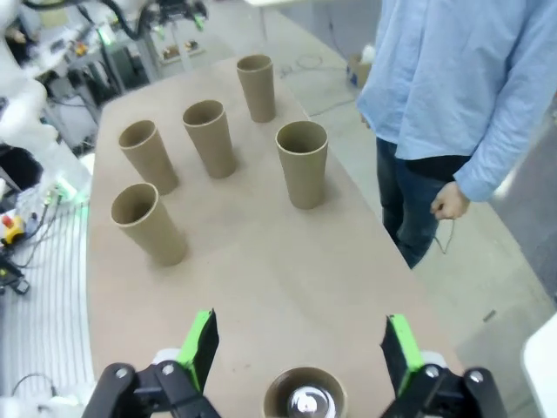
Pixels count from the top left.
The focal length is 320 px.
Between the lone cup at pixel <305, 397> and the point at <84, 133>, what's closest to the camera? Use a full sentence.
Comparing the lone cup at pixel <305, 397> and the point at <84, 133>, the smaller distance from the camera belongs to the lone cup at pixel <305, 397>.
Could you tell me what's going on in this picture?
A gripper with green-padded fingers hangs over a table holding several tan cups, one with a shiny silver object inside, while a person in a light blue shirt stands nearby.
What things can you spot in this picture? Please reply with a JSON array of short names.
["tan cups", "table", "gripper fingers with green pads", "person in a light blue shirt", "shiny round silver object", "white robot arm", "cables", "floor"]
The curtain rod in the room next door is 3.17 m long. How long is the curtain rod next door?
The curtain rod next door is 3.17 m long.
For the point at <191, 156> and the point at <161, 342>, whose distance to the camera is larger? Use a full sentence.
Of the pair the point at <191, 156> and the point at <161, 342>, the one farther out is the point at <191, 156>.
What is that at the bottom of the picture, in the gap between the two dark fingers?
A tan cup with a shiny silver object inside
what's the real distance the point at <162, 66> to the lone cup at pixel <305, 397>
Use a full sentence.
The distance separating the point at <162, 66> and the lone cup at pixel <305, 397> is roughly 3611 mm.
Say which is more distant from the camera: the point at <162, 66> or the point at <168, 166>. Use a full sentence.
Of the pair the point at <162, 66> and the point at <168, 166>, the one farther out is the point at <162, 66>.
